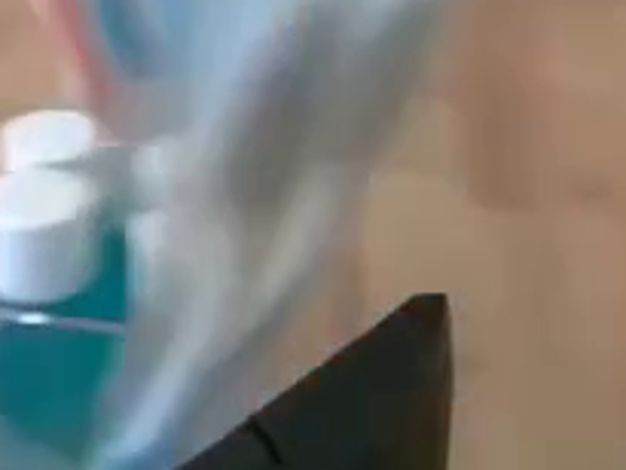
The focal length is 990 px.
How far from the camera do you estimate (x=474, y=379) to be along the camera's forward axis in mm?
372

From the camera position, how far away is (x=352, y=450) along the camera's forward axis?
0.073m

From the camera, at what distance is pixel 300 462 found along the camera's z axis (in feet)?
0.236

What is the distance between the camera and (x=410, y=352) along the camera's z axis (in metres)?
0.092

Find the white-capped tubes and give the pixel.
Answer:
[29,236]
